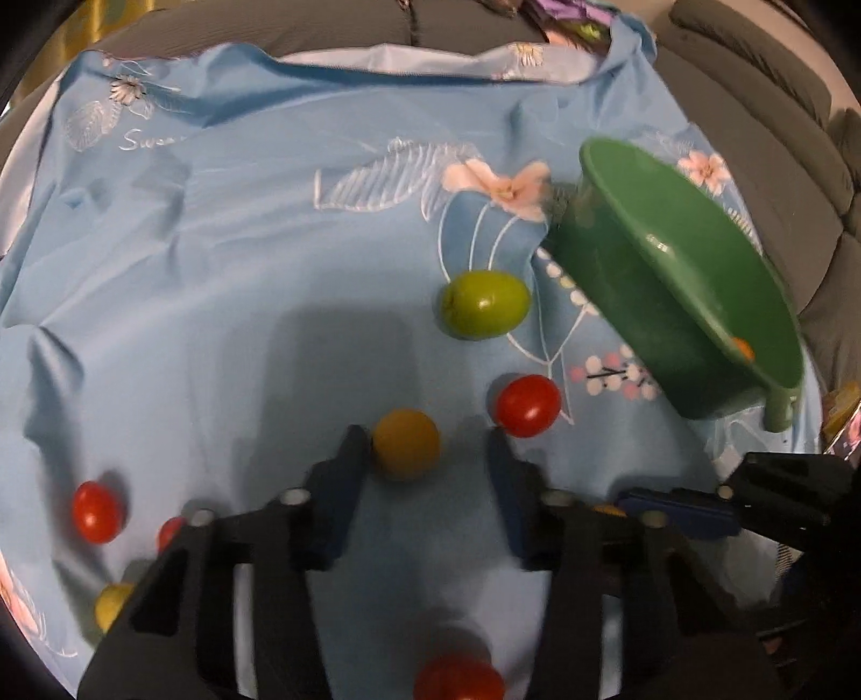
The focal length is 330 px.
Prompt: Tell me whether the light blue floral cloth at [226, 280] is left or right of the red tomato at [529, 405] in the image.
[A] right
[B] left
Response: B

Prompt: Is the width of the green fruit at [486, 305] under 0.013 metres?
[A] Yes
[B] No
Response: B

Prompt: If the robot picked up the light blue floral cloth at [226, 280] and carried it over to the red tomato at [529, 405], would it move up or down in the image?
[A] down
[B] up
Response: A

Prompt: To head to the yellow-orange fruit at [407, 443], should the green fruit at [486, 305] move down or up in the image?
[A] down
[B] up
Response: A

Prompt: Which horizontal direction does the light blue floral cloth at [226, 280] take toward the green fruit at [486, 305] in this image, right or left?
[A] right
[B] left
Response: A

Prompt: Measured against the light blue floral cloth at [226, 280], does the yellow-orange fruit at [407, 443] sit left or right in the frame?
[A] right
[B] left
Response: A

